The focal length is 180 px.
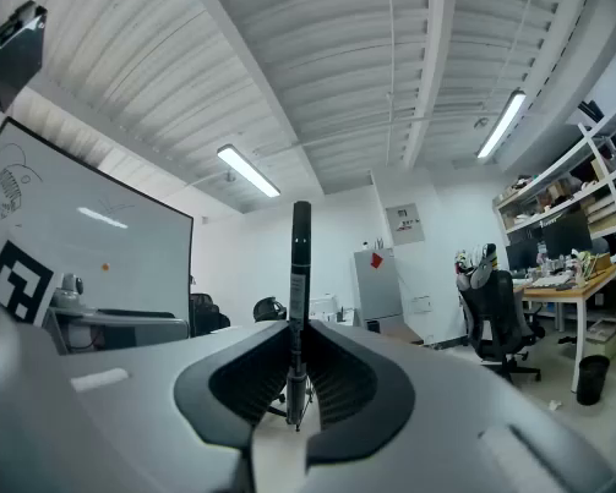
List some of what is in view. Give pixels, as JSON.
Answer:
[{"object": "thin black marker", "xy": [300, 300]}]

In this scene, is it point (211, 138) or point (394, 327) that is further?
point (211, 138)

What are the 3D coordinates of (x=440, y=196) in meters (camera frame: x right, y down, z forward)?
(2.137, -0.772, 2.565)

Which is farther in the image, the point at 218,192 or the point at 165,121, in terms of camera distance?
the point at 218,192

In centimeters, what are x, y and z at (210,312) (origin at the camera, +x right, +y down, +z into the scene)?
(-105.0, 73.2, 180.6)

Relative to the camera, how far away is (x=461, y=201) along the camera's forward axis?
8.033 feet

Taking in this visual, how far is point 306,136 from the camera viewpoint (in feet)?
6.577

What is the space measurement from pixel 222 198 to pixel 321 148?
1.929 m

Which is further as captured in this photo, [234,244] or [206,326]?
[234,244]

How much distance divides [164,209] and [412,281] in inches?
108.43

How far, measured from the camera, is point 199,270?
373.1 cm

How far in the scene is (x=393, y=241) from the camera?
8.183 feet

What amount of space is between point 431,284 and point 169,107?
370.3 cm

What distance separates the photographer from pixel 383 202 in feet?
8.603

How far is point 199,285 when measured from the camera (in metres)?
3.658

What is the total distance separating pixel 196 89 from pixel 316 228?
2.494 metres

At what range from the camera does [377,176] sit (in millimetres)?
2711

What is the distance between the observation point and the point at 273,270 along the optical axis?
10.457 ft
